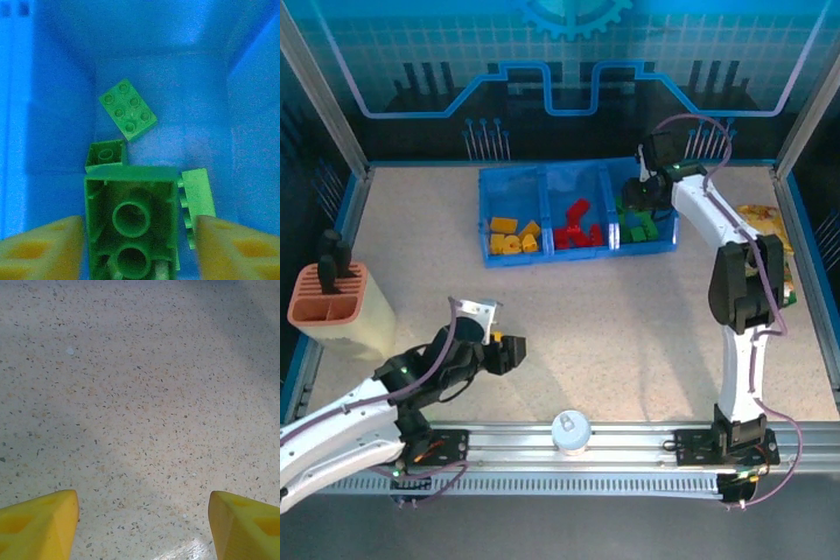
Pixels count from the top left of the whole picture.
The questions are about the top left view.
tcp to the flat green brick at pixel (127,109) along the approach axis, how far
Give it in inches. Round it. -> 5 in
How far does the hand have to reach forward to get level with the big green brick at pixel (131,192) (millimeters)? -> 7 mm
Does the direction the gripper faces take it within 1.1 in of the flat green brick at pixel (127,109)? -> yes
